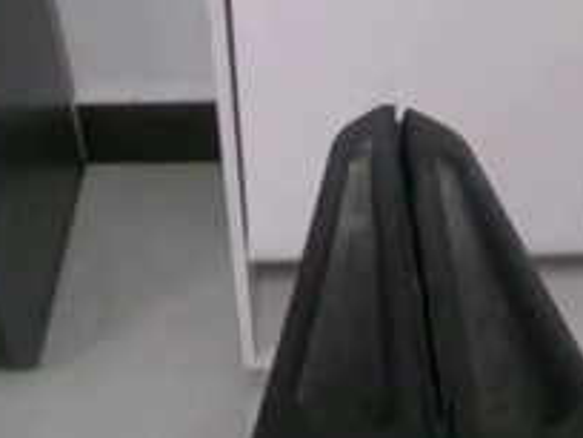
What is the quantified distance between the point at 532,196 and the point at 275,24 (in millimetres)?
223

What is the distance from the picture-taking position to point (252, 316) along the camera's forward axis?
0.784 metres

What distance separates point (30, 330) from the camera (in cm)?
77.9

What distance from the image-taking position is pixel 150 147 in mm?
960

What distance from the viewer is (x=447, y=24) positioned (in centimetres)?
54.7

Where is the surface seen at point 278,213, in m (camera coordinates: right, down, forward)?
(-0.008, -0.005, 0.669)

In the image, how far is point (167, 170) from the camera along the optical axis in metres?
0.953

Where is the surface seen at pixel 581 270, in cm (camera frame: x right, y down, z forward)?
(25.0, 4.4, 79.3)

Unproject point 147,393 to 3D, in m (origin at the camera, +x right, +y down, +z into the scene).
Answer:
(-0.117, 0.143, 0.774)

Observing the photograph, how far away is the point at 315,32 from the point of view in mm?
556

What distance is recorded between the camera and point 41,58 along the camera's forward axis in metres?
0.816

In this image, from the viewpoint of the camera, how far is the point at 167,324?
2.695 ft

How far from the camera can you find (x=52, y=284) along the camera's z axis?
2.761 feet
